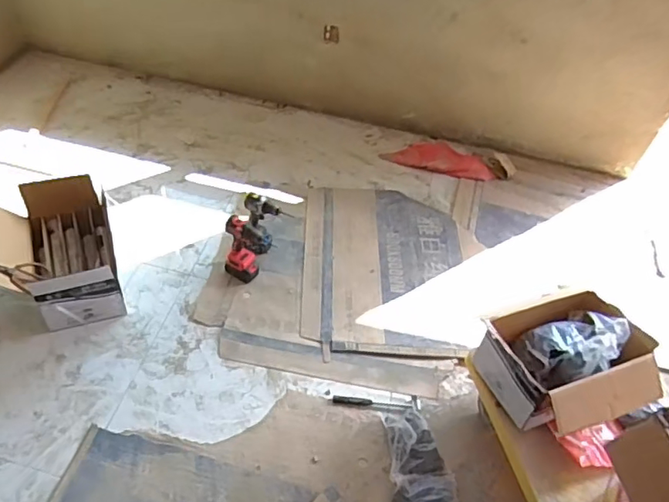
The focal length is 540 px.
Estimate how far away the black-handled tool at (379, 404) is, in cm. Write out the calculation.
Opposite edges: (331, 400), (418, 406)
Real span across the view ~ 27.4 cm
Apparent span = sqrt((418 - 331)**2 + (406 - 400)**2) = 87 px
Distance = focal length * real span / apparent span = 540 * 27.4 / 87 = 170.1 cm
